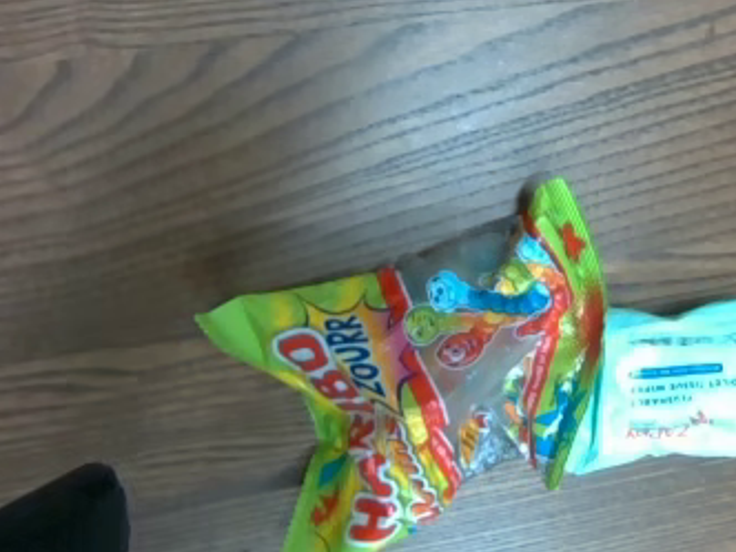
What's the camera's distance to the point at [557, 471] (m)? A rough figure will do. Just the number. 0.32
Camera-to-point at [426, 189] range (m)? A rough figure will do. Just the number. 0.33
I'd like the distance from the camera to the point at [590, 227]. I need it in m. A rough figure will do. Just the number. 0.33
